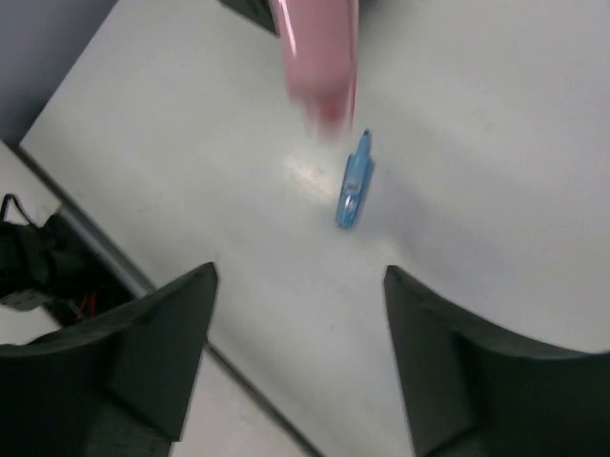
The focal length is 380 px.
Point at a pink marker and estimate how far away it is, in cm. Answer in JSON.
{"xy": [318, 29], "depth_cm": 10.0}
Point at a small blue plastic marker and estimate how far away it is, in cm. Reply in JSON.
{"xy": [358, 168], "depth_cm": 40.9}
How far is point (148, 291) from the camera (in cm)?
46.9
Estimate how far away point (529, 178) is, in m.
0.372
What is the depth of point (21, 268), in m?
0.377
